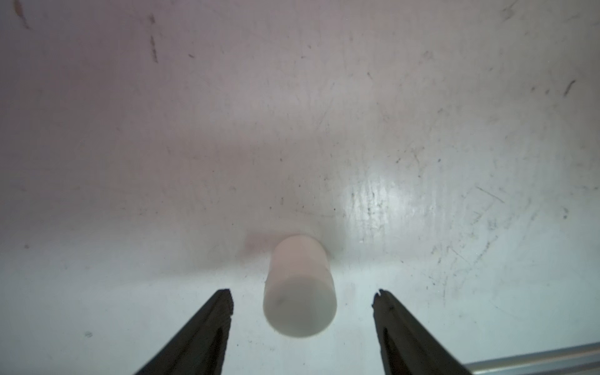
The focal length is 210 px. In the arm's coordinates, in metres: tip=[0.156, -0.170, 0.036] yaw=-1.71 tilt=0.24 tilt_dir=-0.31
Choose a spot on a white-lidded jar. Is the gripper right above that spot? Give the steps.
White-lidded jar: at (298, 303)
Spot straight below the gripper: (302, 302)
Gap right in the image ~ -0.002 m
Gap up in the image ~ 0.000 m
Image right, in the arm's axes = (cos(yaw), sin(yaw)) = (cos(-1.71), sin(-1.71)) = (-0.139, -0.990)
Image up, in the arm's axes = (-sin(yaw), cos(yaw)) = (0.990, -0.139)
Move = gap right * image right + gap up * image up = -0.002 * (-0.139, -0.990) + 0.000 * (0.990, -0.139) = (0.000, 0.002) m
New position = tip + move = (0.156, -0.170) + (0.000, 0.002) = (0.156, -0.168) m
Distance to move = sqrt(0.000**2 + 0.002**2) = 0.002 m
Lined up (within 0.02 m)? 0.002 < 0.02, so yes
